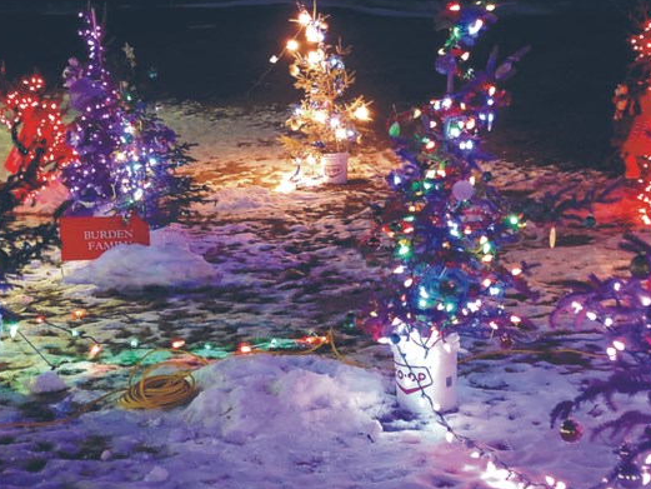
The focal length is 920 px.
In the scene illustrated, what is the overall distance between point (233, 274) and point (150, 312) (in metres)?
1.47

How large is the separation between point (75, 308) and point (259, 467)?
4221 mm

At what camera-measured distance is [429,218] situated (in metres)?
6.42

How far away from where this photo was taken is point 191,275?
10544 millimetres

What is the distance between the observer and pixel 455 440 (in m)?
6.39

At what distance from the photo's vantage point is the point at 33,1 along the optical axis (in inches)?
1871

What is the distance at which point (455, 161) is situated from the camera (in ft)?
20.8

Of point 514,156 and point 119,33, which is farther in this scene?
point 119,33

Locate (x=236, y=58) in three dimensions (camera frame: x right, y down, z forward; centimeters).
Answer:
(-313, -657, 3213)

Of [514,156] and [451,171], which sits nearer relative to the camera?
[451,171]

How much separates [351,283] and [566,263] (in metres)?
2.57

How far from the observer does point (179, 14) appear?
41651 millimetres

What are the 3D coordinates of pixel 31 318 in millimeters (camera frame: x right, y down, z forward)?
(-2968, 739, 9409)

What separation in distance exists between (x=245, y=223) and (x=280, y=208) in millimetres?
986

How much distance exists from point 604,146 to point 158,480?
14925mm

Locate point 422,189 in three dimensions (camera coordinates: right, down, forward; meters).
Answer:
(0.69, -0.39, 6.44)

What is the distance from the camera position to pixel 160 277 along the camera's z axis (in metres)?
10.4

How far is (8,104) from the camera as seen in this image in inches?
532

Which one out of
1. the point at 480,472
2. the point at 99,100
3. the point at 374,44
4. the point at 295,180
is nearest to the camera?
the point at 480,472

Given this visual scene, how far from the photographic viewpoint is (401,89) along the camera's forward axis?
88.7ft

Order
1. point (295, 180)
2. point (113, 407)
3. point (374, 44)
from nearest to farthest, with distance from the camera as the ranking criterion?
point (113, 407), point (295, 180), point (374, 44)

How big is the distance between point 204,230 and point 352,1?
2819 centimetres

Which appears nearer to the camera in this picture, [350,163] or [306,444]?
[306,444]
